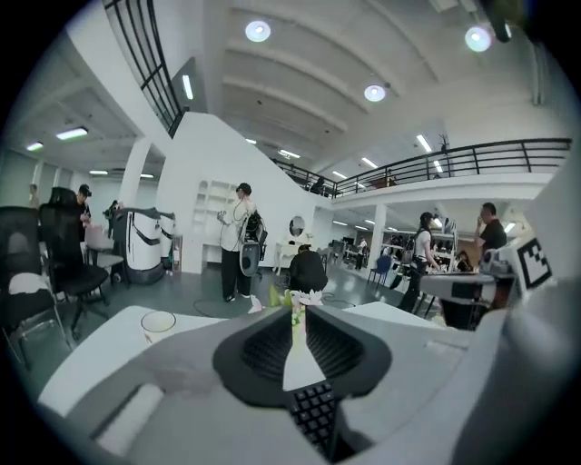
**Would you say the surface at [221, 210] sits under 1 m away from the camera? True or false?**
false

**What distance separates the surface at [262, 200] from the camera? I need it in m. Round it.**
~3.1 m

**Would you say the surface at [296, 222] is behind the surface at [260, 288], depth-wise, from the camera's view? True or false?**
true

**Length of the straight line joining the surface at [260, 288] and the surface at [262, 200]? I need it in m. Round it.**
~1.9 m

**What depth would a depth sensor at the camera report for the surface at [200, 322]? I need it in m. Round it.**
~0.4 m

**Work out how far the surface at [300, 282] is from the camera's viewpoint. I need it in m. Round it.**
~2.0 m

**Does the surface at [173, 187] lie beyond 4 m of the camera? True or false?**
false

